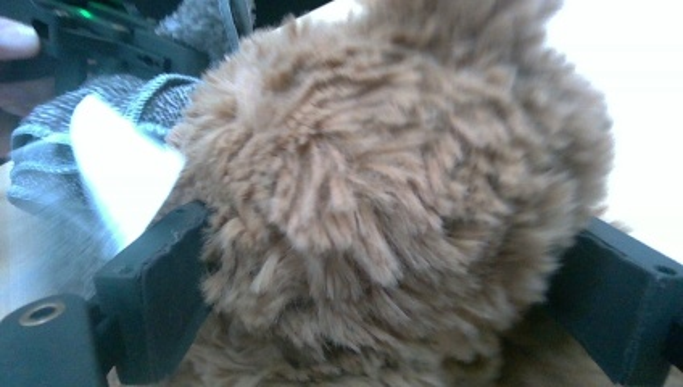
Q1. Pixel (390, 24) — depth?
A1. 74 millimetres

Q2. what's the real distance the bear at (387, 186) to pixel (182, 191)
A2. 54 millimetres

Q3. Estimate how far from the lens the bear at (387, 186) is.
A3. 74 millimetres

Q4. What's the camera's distance to pixel (353, 105)?
A4. 76 millimetres

Q5. How far does pixel (182, 191) lie from the point of view of this shot?
A5. 92 millimetres

Q6. Could you work out the distance between pixel (281, 326) and pixel (530, 205)?
A6. 60 millimetres

